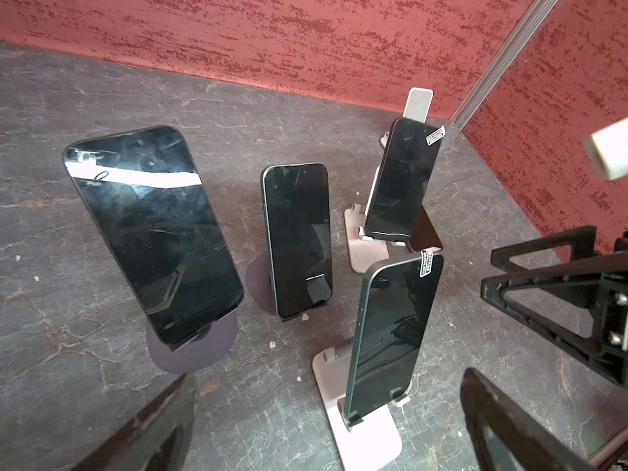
Operator: Which object lies further away from the lens, pixel (495,206) or pixel (242,404)? Format: JSON
Robot: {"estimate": "pixel (495,206)"}
Operator: Give me the depth of the round stand at (192,351). Measure in centimeters. Format: JSON
Robot: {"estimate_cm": 27.0}
Operator: Which one is more in the foreground, pixel (338,449) or pixel (52,41)? Format: JSON
Robot: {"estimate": "pixel (338,449)"}
Operator: How far off is pixel (438,376) from whoever took this picture? Measure in centimeters. Format: JSON
Robot: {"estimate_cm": 32.6}
Operator: Estimate the distance that separates pixel (52,41) and the round stand at (192,351). Measure in centimeters. Format: JSON
Robot: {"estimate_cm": 55.4}
Operator: How far is pixel (596,260) from where the picture was taken? Measure in centimeters. Format: JSON
Robot: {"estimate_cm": 13.9}
Operator: How far back from the lens is pixel (539,353)? Measure in centimeters. Format: JSON
Robot: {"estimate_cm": 39.2}
